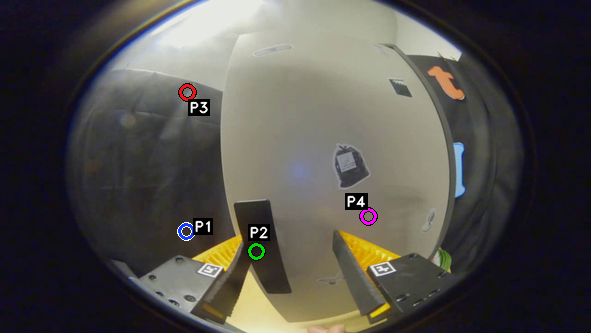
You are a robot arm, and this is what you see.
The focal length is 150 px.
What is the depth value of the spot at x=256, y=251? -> I'd say 10.8 cm.
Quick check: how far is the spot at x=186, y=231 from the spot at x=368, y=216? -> Approximately 83.3 cm.
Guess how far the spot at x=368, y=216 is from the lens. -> Looks like 14.3 cm.
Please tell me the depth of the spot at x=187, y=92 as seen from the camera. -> Looks like 55.8 cm.
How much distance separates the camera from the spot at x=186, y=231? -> 56.3 cm or so.
